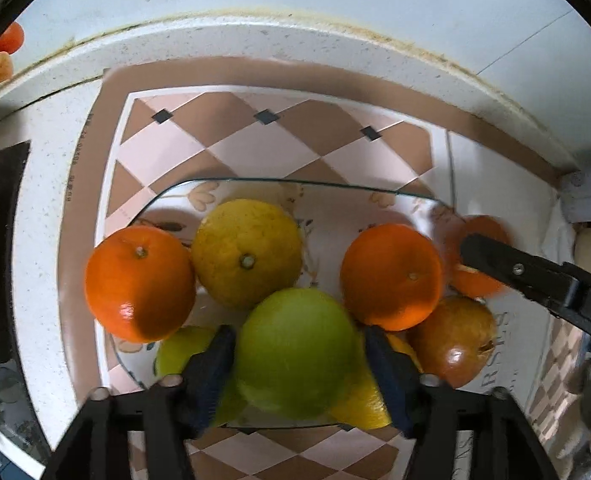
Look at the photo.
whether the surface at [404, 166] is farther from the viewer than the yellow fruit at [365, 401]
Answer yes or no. Yes.
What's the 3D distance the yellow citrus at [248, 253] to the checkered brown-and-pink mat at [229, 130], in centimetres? 11.4 cm.
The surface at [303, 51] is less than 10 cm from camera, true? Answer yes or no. No.
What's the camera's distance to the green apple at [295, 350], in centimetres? 9.1 cm.
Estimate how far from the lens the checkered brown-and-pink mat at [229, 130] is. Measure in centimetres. 17.7 cm.
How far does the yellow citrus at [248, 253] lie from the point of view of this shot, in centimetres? 10.9 cm.
